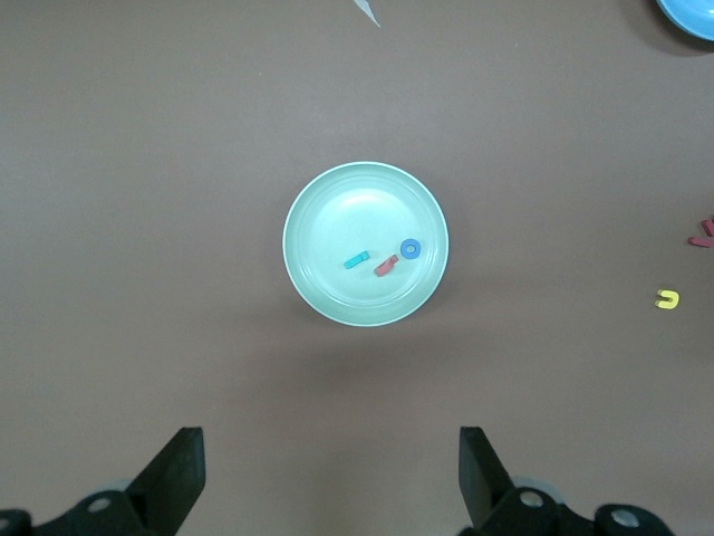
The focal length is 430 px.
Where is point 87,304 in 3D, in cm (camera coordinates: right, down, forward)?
(-35.3, 4.0, 55.4)

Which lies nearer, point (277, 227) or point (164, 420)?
point (277, 227)

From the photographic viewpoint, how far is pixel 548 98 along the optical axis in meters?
0.510

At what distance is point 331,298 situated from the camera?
540 mm

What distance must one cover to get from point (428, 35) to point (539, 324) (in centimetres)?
37.9

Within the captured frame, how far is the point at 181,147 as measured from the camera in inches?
20.49

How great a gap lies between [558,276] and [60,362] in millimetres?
659

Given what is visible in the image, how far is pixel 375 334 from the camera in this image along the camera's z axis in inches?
22.07

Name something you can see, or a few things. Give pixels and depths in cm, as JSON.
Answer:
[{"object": "green plate", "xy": [345, 212], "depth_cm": 52.9}]

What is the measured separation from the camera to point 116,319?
558mm

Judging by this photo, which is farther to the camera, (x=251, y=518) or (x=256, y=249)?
(x=251, y=518)

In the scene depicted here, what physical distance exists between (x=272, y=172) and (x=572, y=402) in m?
0.494

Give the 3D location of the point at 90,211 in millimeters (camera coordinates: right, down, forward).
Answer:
(-335, -76, 534)

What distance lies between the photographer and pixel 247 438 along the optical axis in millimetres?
586

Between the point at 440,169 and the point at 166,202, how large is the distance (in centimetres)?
33.8

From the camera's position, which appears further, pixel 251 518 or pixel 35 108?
pixel 251 518

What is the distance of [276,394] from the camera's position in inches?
22.63

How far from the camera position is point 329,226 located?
0.531 m
